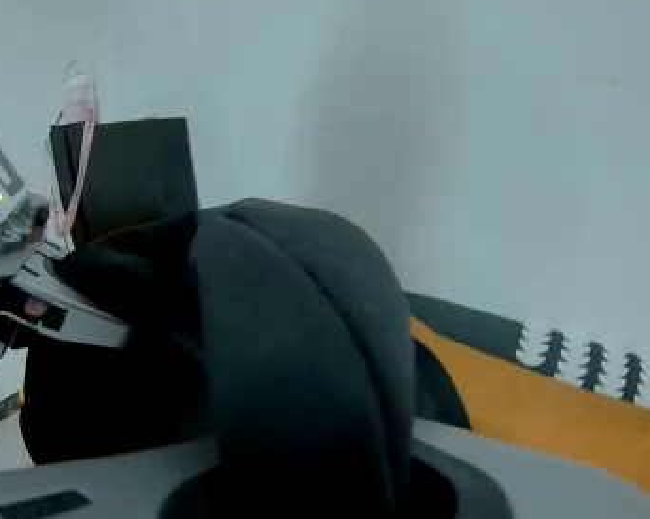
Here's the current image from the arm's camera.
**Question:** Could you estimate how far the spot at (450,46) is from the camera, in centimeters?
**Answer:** 33.0 centimeters

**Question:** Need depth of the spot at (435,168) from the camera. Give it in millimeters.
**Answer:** 411 millimeters

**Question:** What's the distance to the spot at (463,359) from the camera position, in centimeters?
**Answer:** 33.9 centimeters

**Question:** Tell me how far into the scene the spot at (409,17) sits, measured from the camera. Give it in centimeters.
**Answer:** 34.8 centimeters

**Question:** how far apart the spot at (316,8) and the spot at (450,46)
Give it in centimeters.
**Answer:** 27.1 centimeters

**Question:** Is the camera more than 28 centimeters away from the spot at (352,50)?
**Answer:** yep

